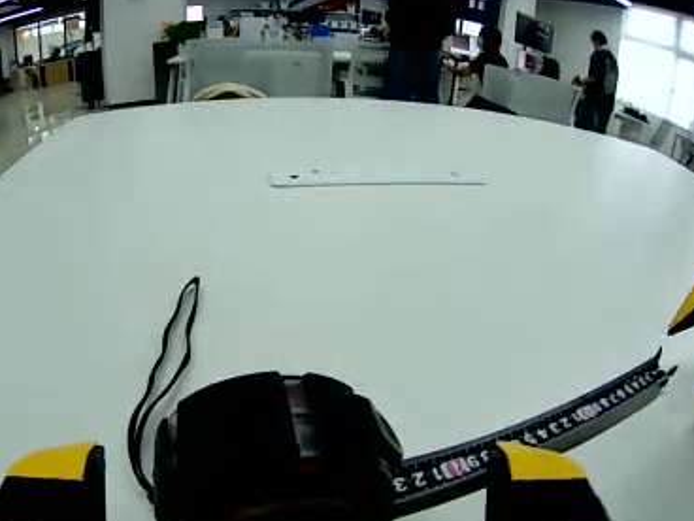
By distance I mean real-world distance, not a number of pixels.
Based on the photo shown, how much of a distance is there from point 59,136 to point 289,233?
640 millimetres

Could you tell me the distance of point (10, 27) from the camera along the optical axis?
12.127 ft

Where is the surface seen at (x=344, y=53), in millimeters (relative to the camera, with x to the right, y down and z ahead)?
(3, -1657, 2904)

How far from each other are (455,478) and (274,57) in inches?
48.28

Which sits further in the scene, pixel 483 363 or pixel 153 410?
pixel 483 363

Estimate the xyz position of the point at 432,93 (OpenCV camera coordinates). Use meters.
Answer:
(0.644, -1.217, 2.701)

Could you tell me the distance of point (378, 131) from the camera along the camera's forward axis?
722 millimetres

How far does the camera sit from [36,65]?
4.130 metres

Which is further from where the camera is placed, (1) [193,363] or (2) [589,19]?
(2) [589,19]

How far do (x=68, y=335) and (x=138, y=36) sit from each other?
5.454 metres

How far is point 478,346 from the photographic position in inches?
10.12

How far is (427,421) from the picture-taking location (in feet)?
0.663

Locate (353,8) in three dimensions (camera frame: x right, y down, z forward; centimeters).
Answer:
(18.0, -395.0, 537.9)

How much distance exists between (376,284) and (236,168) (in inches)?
11.16

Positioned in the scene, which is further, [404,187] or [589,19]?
[589,19]

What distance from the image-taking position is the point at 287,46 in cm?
110.9

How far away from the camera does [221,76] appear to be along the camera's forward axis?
110.2 centimetres

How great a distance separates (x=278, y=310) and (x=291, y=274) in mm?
45

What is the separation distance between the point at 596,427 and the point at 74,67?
6229 mm

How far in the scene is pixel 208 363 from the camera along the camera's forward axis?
0.723 ft

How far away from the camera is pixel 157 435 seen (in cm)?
11.8

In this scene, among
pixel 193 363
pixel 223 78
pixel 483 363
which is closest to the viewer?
pixel 193 363

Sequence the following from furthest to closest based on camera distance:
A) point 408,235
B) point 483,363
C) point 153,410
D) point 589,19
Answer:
point 589,19 > point 408,235 > point 483,363 > point 153,410
